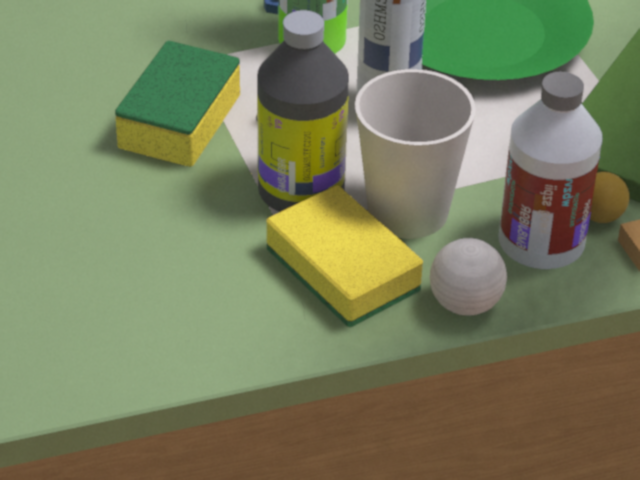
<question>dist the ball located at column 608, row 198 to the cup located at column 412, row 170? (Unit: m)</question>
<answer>0.16 m</answer>
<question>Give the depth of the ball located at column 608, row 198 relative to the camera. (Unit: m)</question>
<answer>1.37 m</answer>
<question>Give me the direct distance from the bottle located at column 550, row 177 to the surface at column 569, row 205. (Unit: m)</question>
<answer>0.03 m</answer>
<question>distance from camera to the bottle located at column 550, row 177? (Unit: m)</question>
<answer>1.30 m</answer>
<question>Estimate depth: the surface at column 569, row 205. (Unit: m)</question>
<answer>1.32 m</answer>
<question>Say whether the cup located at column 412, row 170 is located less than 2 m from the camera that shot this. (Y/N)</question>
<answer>Y</answer>
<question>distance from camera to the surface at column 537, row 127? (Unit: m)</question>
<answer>1.29 m</answer>
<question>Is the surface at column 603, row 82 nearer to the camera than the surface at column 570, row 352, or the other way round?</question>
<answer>The surface at column 603, row 82</answer>
